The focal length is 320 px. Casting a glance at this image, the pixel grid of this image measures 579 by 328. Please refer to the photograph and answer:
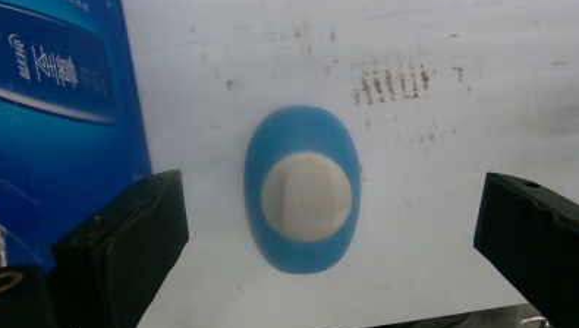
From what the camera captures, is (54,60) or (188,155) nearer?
(54,60)

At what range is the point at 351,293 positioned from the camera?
31.7 cm

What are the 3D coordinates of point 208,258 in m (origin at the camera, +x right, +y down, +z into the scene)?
(-0.078, 0.092, 0.312)

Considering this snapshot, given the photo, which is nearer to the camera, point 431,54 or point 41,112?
point 41,112

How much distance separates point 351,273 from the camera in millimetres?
315

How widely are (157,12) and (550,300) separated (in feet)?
1.063

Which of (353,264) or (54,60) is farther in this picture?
(353,264)

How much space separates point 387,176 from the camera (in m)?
0.304

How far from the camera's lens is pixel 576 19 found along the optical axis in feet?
0.943

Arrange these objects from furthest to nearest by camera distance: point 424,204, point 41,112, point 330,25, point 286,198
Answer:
point 424,204 > point 330,25 > point 41,112 > point 286,198

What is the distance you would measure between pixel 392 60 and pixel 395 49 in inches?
0.43

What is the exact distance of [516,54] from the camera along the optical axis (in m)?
0.291

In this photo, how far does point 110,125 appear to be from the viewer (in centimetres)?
23.8

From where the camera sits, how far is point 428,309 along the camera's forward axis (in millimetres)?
320

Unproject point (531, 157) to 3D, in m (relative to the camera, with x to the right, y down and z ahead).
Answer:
(0.237, -0.006, 0.303)

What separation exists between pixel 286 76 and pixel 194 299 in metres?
0.234

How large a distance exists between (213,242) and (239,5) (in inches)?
8.73

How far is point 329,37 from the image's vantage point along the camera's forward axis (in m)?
0.288

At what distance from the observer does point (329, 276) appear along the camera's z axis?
0.315m

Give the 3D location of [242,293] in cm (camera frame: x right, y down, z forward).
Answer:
(-4.6, 12.8, 31.6)

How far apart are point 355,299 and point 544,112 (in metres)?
0.260

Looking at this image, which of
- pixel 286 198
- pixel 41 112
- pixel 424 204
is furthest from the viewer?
pixel 424 204

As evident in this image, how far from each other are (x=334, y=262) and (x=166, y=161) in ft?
0.616
